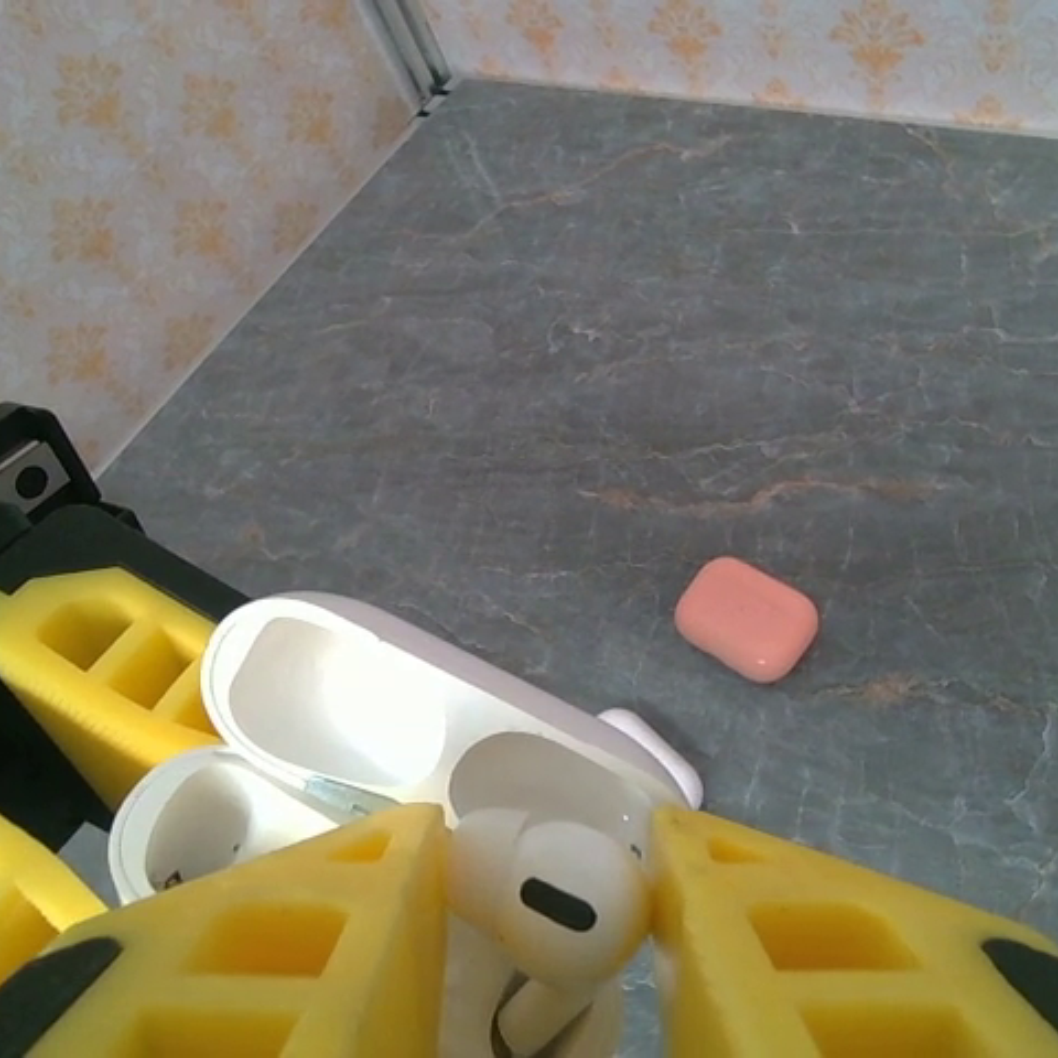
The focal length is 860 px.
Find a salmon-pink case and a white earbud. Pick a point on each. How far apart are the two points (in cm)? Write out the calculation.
Salmon-pink case: pixel (746, 618), depth ≈ 37.8 cm
White earbud: pixel (541, 893), depth ≈ 8.3 cm
Offset in the image plane ≈ 8.9 cm
Depth offset = 37.8 - 8.3 = 29.5 cm
Distance = √(offset in the image plane² + depth offset²) = √(8.9² + 29.5²) = 30.8 cm
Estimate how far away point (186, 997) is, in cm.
5.8
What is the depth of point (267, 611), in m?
0.10
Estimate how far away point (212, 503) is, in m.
0.57
